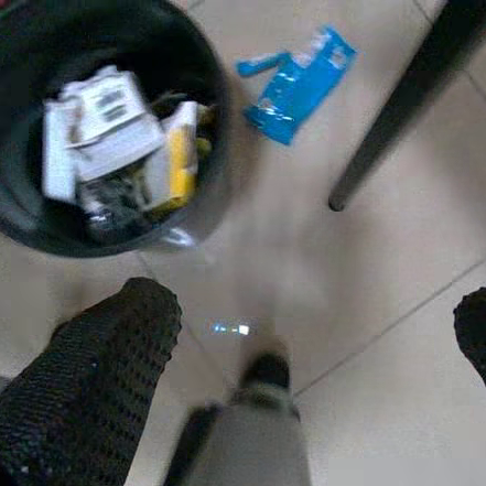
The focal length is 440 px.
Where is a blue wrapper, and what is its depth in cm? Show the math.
Location: (300, 85)
Edges: (249, 120), (325, 26)
Apparent size = √((325 - 249)² + (120 - 26)²) = 121 px
Real size ≈ 17.9 cm
Distance = focal length × real size / apparent size = 440 × 17.9 / 121 = 65.1 cm
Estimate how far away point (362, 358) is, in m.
0.648
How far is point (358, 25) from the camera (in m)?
0.655
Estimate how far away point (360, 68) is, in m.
0.654
